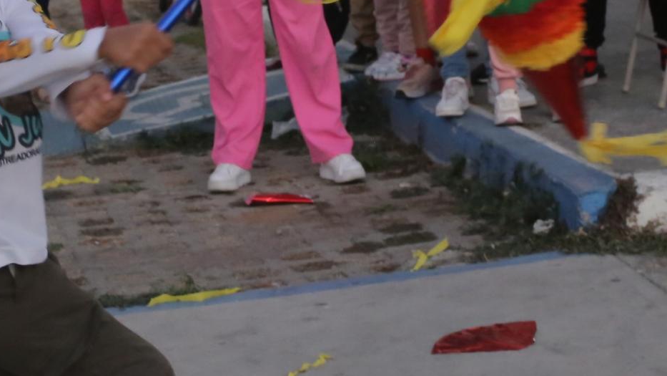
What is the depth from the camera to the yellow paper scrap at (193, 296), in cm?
403.9
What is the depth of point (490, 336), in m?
3.520
